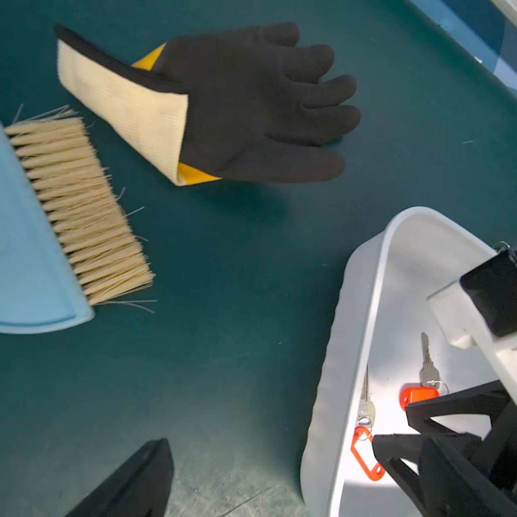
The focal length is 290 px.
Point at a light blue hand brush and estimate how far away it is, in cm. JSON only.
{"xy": [14, 246], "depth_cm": 15.9}
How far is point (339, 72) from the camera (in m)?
0.28
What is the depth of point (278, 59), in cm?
22.2
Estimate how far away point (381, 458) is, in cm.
21.3
